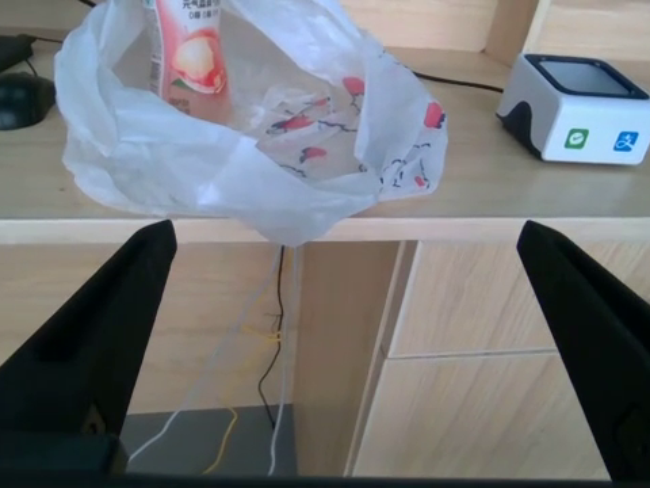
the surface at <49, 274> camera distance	89.8cm.
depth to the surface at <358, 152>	32.4cm.
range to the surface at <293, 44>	42.8cm.
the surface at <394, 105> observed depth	35.6cm.
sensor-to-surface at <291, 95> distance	46.8cm.
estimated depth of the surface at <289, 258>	89.6cm.
